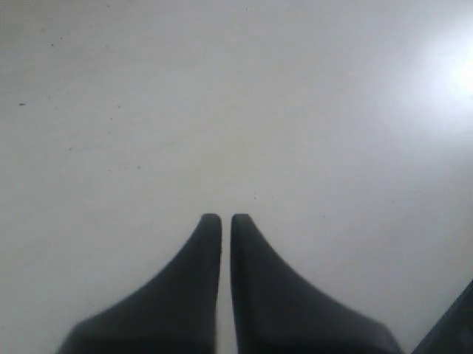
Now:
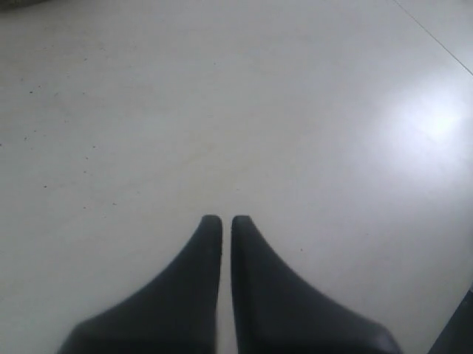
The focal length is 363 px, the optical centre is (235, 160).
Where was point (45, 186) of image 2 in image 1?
[69, 147]
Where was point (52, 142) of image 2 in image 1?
[74, 101]
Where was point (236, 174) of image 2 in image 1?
[260, 139]
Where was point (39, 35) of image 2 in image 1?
out of view
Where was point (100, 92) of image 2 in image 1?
[123, 45]
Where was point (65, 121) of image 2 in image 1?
[87, 77]
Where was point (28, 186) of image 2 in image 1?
[52, 147]
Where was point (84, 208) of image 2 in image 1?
[108, 171]
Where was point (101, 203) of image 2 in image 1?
[124, 167]
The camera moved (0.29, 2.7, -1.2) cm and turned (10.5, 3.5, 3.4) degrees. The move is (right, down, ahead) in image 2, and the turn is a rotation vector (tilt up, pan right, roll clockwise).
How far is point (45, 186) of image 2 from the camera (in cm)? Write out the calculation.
In image 1: (69, 147)
Lens distortion: small
Corrected for the turn = (69, 147) rotated by (-10.5, -3.5, -3.4) degrees = (40, 226)
Disparity in y = 226 − 186 = 40 px
Pixels from centre = 226 − 160 = 66 px
Depth = (focal length × move down − pixels from centre × move ahead) / disparity = (363 × 2.7 − 66 × (-1.2)) / 40 = (980.1 − (-79.2)) / 40 = 1059.3 / 40 = 26.5 cm
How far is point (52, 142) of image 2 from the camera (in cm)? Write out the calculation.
In image 1: (74, 101)
Lens distortion: small
Corrected for the turn = (74, 101) rotated by (-10.5, -3.5, -3.4) degrees = (47, 178)
Disparity in y = 178 − 142 = 36 px
Pixels from centre = 178 − 160 = 18 px
Depth = (focal length × move down − pixels from centre × move ahead) / disparity = (363 × 2.7 − 18 × (-1.2)) / 36 = (980.1 − (-21.6)) / 36 = 1001.7 / 36 = 27.8 cm
